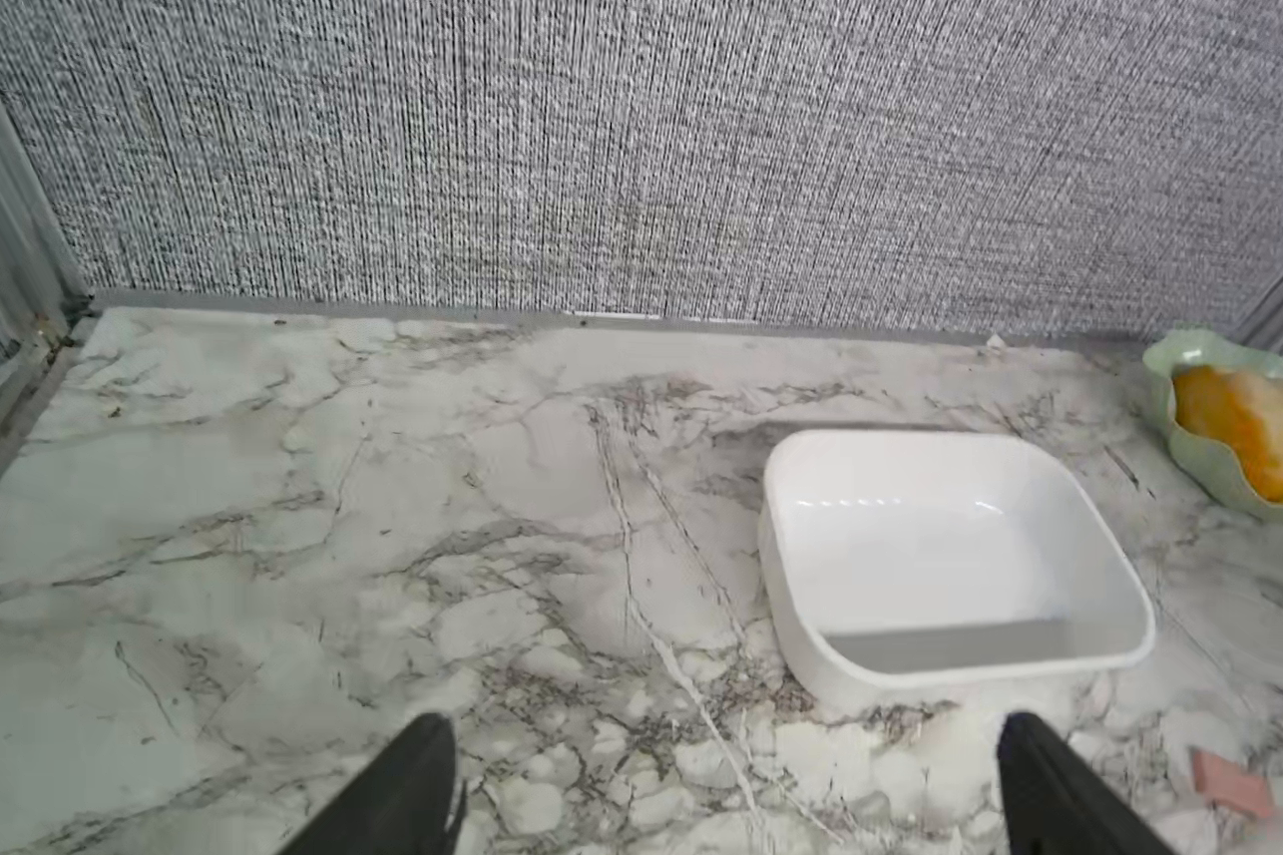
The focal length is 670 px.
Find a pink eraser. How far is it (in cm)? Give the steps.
Location: (1227, 783)
Endpoints: (1191, 767), (1274, 806)
Size in pixels = √((1274 - 1191)² + (806 - 767)²) = 92 px
Physical size ≈ 5.5 cm
Depth = focal length × physical size / size in pixels = 670 × 5.5 / 92 = 40.1 cm
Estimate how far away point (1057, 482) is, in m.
0.491
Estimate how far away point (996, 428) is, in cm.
59.9
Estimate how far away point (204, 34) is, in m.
0.416
